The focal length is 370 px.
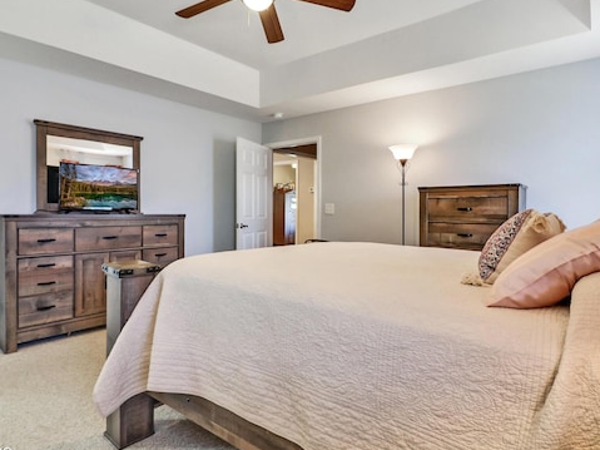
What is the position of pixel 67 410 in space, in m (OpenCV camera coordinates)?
(-1.22, 0.97, 1.96)

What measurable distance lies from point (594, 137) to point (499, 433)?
309 cm

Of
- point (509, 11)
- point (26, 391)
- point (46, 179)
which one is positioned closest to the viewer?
point (26, 391)

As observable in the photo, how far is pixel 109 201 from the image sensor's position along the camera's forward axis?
3556 millimetres

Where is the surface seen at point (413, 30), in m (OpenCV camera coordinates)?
(0.99, -1.69, 3.11)

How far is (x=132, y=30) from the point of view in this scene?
10.3 ft

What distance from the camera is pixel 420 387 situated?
0.90m

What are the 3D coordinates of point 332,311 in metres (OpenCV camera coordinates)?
(0.10, 0.26, 1.11)

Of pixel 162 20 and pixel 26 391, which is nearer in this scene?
pixel 26 391

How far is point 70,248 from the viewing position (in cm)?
304

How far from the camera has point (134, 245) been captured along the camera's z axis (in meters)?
3.44

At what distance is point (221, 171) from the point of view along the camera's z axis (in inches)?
185

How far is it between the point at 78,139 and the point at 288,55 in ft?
7.31

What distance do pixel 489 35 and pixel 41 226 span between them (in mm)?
3792

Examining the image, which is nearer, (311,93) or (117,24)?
(117,24)

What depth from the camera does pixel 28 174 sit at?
124 inches

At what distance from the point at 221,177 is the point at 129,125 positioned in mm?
1266

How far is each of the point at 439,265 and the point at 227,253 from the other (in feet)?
3.61

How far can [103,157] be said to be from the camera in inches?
140

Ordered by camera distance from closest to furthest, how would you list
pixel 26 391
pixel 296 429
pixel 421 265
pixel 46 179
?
pixel 296 429 → pixel 421 265 → pixel 26 391 → pixel 46 179

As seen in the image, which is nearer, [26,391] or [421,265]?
[421,265]

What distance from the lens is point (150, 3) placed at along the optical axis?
2831mm

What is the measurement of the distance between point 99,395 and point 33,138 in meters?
2.68
